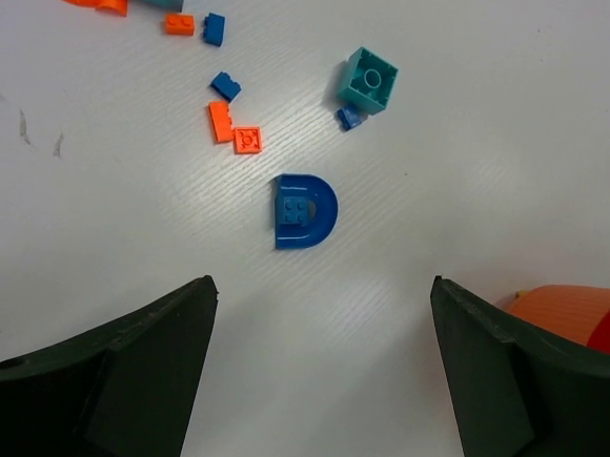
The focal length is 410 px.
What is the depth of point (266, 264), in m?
0.271
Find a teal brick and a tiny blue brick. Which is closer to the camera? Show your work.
Teal brick: at (368, 80), depth ~ 28.7 cm
Tiny blue brick: at (223, 84), depth ~ 25.2 cm
Comparison: 25.2 < 28.7
Closer to the camera: tiny blue brick
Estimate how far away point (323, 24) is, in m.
0.287
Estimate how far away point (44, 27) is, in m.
0.219
